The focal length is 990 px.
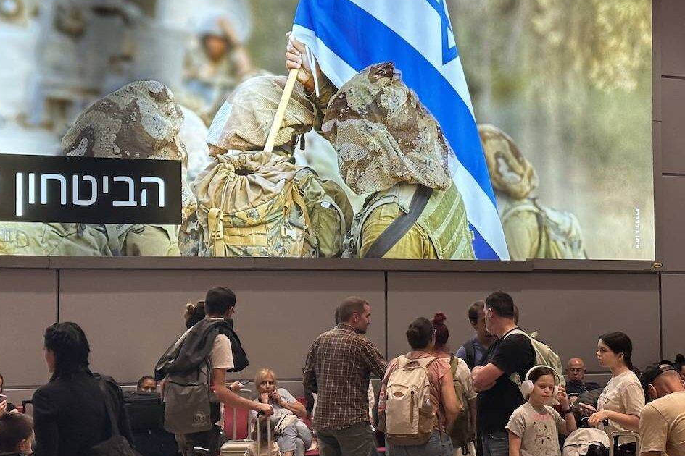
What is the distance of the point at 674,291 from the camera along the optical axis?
32.2ft

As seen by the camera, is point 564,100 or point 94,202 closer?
point 94,202

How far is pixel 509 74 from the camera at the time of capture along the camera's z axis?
370 inches

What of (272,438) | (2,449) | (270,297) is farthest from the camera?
(270,297)

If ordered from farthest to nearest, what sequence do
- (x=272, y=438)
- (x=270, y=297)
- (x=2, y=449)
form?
(x=270, y=297), (x=272, y=438), (x=2, y=449)

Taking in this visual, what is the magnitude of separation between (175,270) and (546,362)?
376 cm

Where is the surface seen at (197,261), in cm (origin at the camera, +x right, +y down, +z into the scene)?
(-122, 28, 835)

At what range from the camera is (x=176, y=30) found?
333 inches

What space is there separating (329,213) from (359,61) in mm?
1423

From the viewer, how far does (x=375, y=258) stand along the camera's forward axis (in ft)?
28.9

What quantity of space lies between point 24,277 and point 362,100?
3268mm

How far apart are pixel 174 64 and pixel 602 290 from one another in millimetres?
4617

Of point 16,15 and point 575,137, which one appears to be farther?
point 575,137

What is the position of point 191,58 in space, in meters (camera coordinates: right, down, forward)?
(-1.29, -1.45, 8.48)

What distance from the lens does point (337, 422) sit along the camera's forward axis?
18.2 feet

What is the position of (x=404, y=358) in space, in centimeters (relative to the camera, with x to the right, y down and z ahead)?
(35, 73, 548)

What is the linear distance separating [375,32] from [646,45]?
9.46 ft

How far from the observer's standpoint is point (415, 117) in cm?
903

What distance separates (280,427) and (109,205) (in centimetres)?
228

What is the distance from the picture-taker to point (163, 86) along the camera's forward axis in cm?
836

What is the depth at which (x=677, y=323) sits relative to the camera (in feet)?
32.3

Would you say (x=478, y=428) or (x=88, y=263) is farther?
(x=88, y=263)

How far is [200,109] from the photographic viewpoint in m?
8.44
